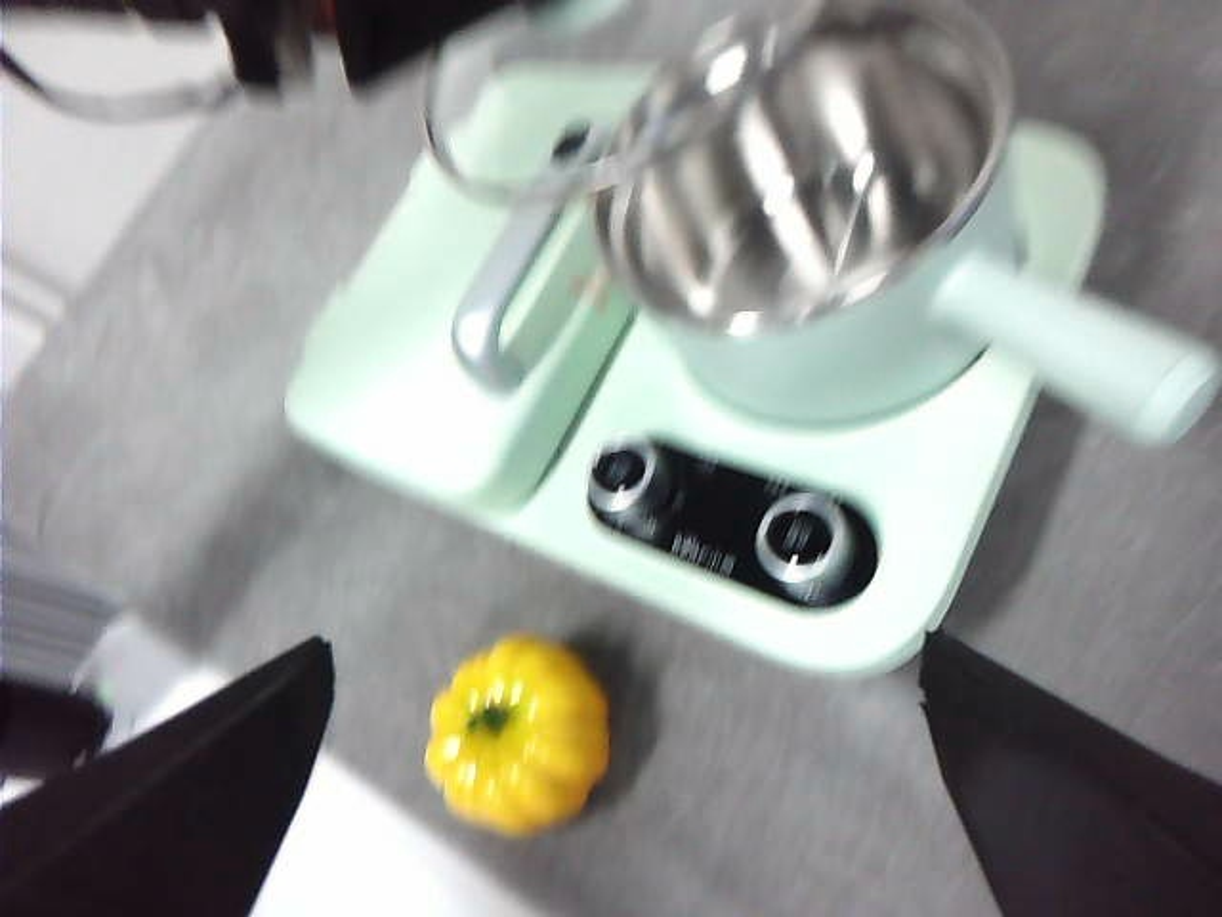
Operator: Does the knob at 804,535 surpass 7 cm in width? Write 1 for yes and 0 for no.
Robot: 0
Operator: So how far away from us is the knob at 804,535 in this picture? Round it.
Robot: 32 cm
